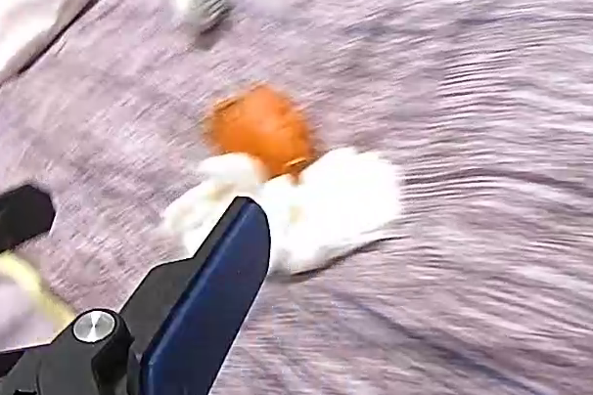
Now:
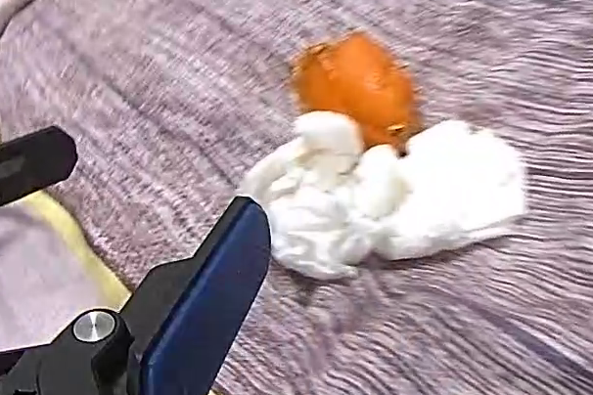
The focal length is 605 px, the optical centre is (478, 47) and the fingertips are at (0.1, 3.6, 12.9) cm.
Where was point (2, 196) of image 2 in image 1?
out of view
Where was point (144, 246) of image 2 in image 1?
[93, 285]
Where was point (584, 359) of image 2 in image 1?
[418, 325]
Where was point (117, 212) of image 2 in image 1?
[68, 261]
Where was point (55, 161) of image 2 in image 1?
[28, 217]
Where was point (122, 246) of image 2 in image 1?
[73, 286]
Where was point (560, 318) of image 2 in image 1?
[403, 294]
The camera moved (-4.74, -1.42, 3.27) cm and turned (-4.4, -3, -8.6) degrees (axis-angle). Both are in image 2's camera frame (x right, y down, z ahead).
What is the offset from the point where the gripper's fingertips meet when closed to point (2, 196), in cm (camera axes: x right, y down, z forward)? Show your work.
In image 1: out of view, so can't triangulate
Depth by eye ≈ 13.4 cm
Right of the camera ≈ -14.2 cm
Down from the camera ≈ 4.4 cm
From the fingertips = (right, down, depth) − fingertips = (-14.2, 4.4, 13.4) − (0.1, 3.6, 12.9) = (-14.3, 0.8, 0.5) cm
Between the fingers? no
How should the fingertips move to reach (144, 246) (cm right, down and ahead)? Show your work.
In image 1: (93, 285)
Lens distortion: too large to triangulate
Depth by eye ≈ 21.0 cm
Right of the camera ≈ -13.7 cm
Down from the camera ≈ 8.2 cm
From the fingertips = (right, down, depth) − fingertips = (-13.7, 8.2, 21.0) − (0.1, 3.6, 12.9) = (-13.8, 4.6, 8.1) cm
Between the fingers? no
